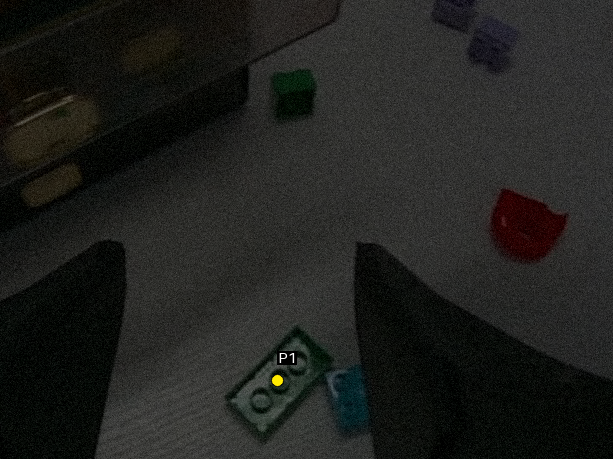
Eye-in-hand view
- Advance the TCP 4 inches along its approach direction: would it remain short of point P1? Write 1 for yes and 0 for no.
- 0
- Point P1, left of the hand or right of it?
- right
